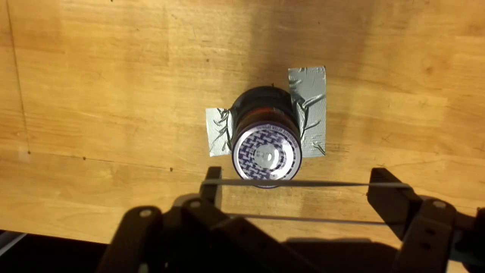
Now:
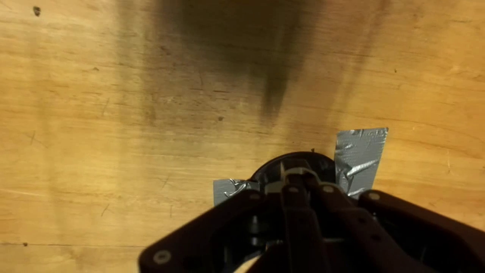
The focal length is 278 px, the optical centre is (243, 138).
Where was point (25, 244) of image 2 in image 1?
[84, 158]
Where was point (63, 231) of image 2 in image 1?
[108, 148]
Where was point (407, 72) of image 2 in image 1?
[327, 23]
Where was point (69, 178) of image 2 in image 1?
[116, 104]
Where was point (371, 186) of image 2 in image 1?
[324, 118]
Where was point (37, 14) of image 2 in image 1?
[111, 1]
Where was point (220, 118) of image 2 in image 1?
[207, 60]
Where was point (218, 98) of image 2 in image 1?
[205, 46]
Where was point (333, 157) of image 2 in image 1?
[289, 90]
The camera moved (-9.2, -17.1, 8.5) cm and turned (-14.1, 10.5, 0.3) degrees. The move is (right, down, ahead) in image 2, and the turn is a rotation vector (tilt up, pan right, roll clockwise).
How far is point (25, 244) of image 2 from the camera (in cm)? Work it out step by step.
Match in image 1: (84, 158)
Lens distortion: small
Corrected for the turn = (84, 158) rotated by (14.1, -10.5, -0.3) degrees = (4, 88)
Parallax in y = 88 - 244 = -156 px
Pixels from centre = 88 - 138 = -50 px
Depth = (focal length * move down - pixels from centre * move ahead) / parallax = (278 * (-17.1) - (-50) * 8.5) / (-156) = (-4753.8 - (-425)) / (-156) = -4328.8 / (-156) = 27.7 cm
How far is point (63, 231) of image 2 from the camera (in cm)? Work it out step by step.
Match in image 1: (108, 148)
Lens distortion: small
Corrected for the turn = (108, 148) rotated by (14.1, -10.5, -0.3) degrees = (34, 76)
Parallax in y = 76 - 231 = -155 px
Pixels from centre = 76 - 138 = -62 px
Depth = (focal length * move down - pixels from centre * move ahead) / parallax = (278 * (-17.1) - (-62) * 8.5) / (-155) = (-4753.8 - (-527)) / (-155) = -4226.8 / (-155) = 27.3 cm
